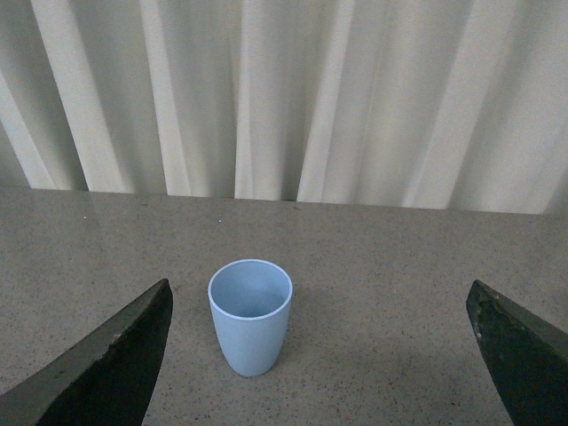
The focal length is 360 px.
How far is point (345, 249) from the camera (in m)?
0.564
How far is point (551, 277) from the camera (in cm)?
52.2
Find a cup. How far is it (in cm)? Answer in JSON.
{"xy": [249, 290], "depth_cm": 38.6}
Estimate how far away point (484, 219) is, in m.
0.657
